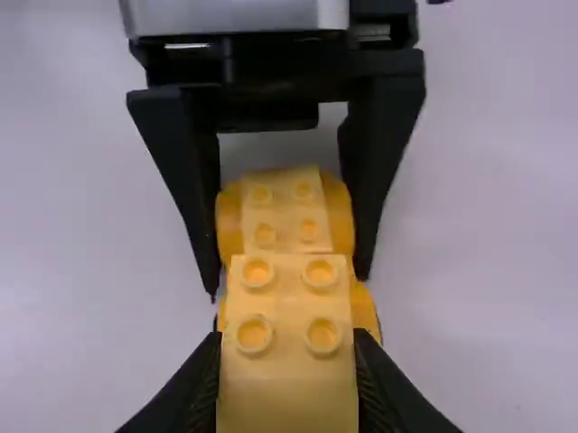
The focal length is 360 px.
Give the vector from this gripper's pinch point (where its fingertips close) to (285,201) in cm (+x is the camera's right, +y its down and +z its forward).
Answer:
(-0.2, -4.2, 3.6)

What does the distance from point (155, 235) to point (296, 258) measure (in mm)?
104

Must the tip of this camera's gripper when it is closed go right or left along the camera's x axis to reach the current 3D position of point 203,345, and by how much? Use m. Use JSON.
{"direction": "left", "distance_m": 0.021}

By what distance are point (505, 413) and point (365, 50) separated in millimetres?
147

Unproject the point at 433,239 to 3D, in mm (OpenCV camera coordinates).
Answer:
(69, 9, 171)

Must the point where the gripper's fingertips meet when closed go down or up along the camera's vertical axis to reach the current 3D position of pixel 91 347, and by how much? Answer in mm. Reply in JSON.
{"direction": "down", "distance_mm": 20}

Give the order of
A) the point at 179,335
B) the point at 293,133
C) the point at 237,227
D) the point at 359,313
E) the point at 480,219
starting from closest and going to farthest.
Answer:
the point at 359,313
the point at 237,227
the point at 179,335
the point at 480,219
the point at 293,133

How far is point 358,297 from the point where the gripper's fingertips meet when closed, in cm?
3.0

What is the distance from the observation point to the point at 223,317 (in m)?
0.102

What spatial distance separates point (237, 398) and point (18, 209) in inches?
6.98

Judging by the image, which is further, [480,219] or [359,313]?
[480,219]

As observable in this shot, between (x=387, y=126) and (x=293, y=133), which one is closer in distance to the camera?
(x=387, y=126)

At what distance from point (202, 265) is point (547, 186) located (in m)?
0.178

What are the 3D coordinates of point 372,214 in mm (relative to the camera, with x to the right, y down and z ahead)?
(31, -2, 134)

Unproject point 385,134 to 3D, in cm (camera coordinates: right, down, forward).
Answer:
(3.3, -3.0, 12.3)

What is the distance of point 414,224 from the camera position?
0.175 m

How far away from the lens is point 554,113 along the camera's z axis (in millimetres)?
207

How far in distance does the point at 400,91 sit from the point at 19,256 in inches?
7.49

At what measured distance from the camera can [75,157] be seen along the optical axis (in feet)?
0.663

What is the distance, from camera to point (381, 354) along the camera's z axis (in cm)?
7.6

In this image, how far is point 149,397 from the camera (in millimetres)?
142

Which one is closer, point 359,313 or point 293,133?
point 359,313

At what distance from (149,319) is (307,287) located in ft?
0.319

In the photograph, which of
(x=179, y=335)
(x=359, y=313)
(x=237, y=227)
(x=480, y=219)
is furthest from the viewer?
(x=480, y=219)

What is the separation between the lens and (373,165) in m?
0.127

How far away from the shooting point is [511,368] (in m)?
0.143

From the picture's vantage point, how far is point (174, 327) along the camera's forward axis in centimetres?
15.5
